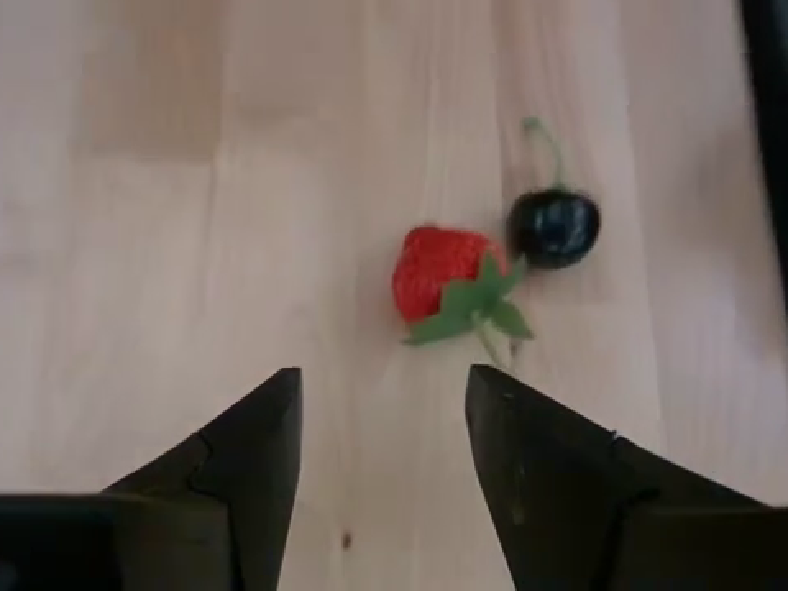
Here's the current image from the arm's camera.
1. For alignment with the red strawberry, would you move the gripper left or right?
Right
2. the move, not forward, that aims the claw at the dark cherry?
Right: 58 mm, up: 25 mm
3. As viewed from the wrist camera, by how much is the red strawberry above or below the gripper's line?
Up: 19 mm
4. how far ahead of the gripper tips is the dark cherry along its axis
59 mm
